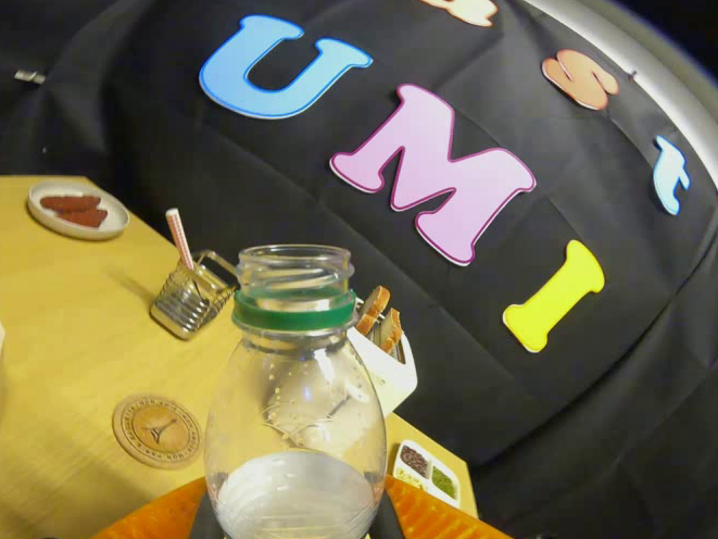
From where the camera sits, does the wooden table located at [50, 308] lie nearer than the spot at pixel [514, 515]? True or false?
true

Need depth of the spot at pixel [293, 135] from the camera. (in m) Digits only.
0.676

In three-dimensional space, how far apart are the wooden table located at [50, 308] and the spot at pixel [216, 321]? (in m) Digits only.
0.271

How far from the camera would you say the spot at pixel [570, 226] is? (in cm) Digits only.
72.9

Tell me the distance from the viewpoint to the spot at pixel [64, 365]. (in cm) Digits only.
24.5

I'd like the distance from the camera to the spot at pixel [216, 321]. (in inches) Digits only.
20.9

